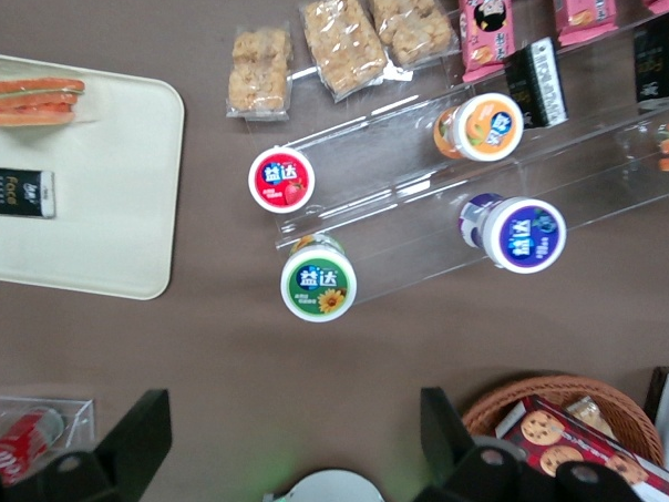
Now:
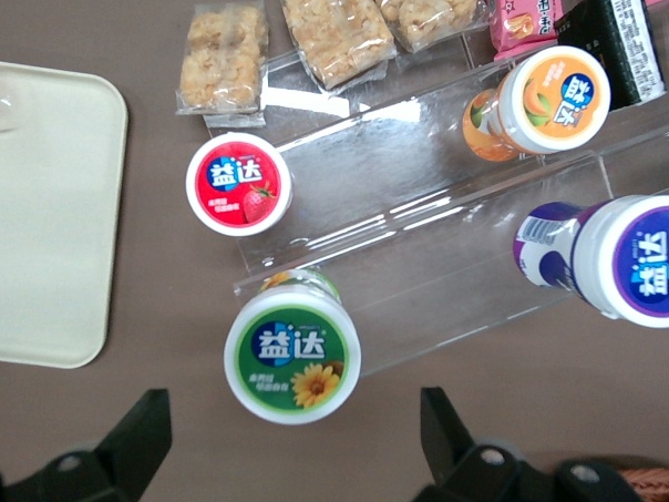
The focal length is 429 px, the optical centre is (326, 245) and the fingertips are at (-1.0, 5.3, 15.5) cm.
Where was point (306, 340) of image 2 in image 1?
[326, 276]
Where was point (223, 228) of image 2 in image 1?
[271, 208]
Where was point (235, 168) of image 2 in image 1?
[280, 170]
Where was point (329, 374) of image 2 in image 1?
[338, 294]
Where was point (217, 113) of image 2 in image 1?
[256, 116]
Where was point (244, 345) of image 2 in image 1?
[292, 278]
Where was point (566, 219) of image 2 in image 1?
[485, 208]
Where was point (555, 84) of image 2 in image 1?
[486, 119]
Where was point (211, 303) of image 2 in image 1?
[246, 254]
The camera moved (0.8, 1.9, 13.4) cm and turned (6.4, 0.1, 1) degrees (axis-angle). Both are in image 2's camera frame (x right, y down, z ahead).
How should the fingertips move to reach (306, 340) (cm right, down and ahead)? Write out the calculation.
In image 1: (326, 276)
Lens distortion: small
With the camera's turn undone = (326, 276) rotated by (-6.4, -0.1, -1) degrees = (326, 325)
Parallax in x = 326 - 306 = 20 px
Pixels from centre = 326 - 326 = 0 px
Depth = (focal length · move right - pixels from centre · move ahead) / parallax = (429 · 0.8 - 0 · 13.4) / 20 = (343.2 - 0) / 20 = 343.2 / 20 = 17.2 cm
Right of the camera = (x - centre x) · depth / focal length = (306 - 326) · 17.2 / 429 = -0.8 cm
Down from the camera = (y - centre y) · depth / focal length = (340 - 245) · 17.2 / 429 = 3.8 cm
Offset = (right, down, depth) - fingertips = (-0.8, 3.8, 17.2) - (-1.0, 5.3, 15.5) = (0.2, -1.5, 1.7) cm
Between the fingers? no
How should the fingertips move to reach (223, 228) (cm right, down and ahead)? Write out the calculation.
In image 1: (271, 208)
Lens distortion: small
With the camera's turn undone = (271, 208) rotated by (-6.4, -0.1, -1) degrees = (270, 257)
Parallax in x = 270 - 223 = 47 px
Pixels from centre = 270 - 326 = -56 px
Depth = (focal length · move right - pixels from centre · move ahead) / parallax = (429 · 0.8 - (-56) · 13.4) / 47 = (343.2 - (-750.4)) / 47 = 1093.6 / 47 = 23.3 cm
Right of the camera = (x - centre x) · depth / focal length = (223 - 326) · 23.3 / 429 = -5.6 cm
Down from the camera = (y - centre y) · depth / focal length = (228 - 245) · 23.3 / 429 = -0.9 cm
Offset = (right, down, depth) - fingertips = (-5.6, -0.9, 23.3) - (-1.0, 5.3, 15.5) = (-4.6, -6.2, 7.8) cm
Between the fingers? no
